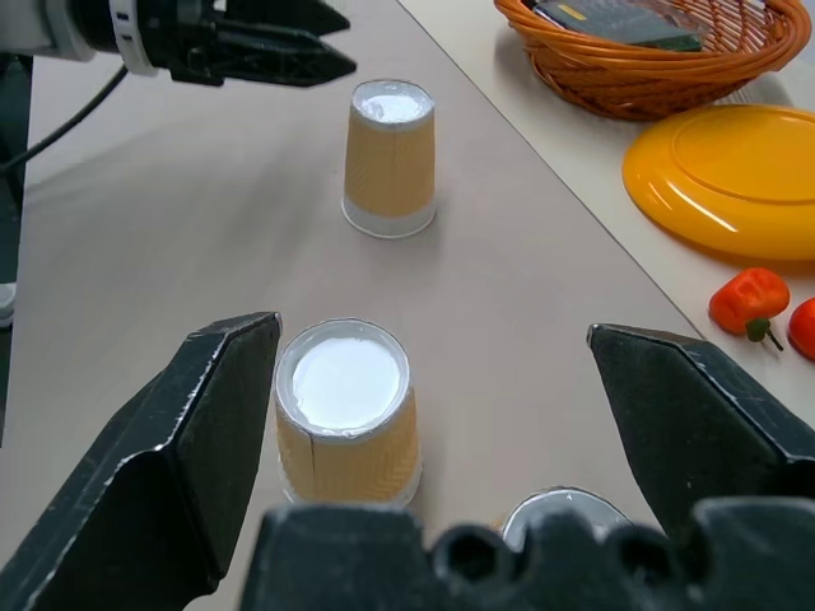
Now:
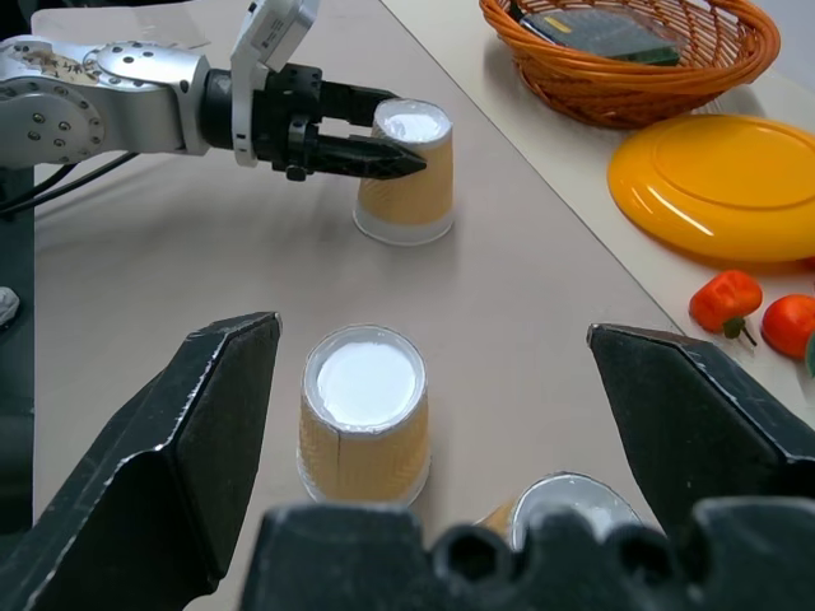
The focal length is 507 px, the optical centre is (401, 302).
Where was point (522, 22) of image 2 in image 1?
[535, 9]
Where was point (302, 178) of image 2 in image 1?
moved
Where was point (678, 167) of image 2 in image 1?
[698, 159]
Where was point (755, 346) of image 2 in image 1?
[781, 351]
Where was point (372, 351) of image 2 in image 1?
[353, 348]
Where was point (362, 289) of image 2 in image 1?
[356, 284]
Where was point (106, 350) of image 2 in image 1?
[84, 343]
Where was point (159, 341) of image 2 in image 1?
[141, 335]
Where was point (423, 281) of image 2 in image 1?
[422, 277]
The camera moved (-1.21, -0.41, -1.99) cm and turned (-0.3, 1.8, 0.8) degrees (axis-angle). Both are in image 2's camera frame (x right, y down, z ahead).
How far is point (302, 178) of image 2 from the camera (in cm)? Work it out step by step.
Match in image 1: it moved, so can't triangulate
Estimated depth ≈ 32.0 cm
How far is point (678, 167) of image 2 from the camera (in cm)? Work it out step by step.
Match in image 1: (698, 159)
Lens distortion: small
Corrected for the turn = (698, 159) rotated by (0.3, -1.8, -0.8) degrees = (675, 155)
Disparity in y = 155 − 167 = -12 px
Pixels from centre = 155 − 302 = -147 px
Depth = (focal length × move down − pixels from centre × move ahead) ÷ disparity = (507 × (-0.41) − (-147) × (-1.99)) ÷ (-12) = (-207.87 − 292.53) ÷ (-12) = -500.4 ÷ (-12) = 41.7 cm
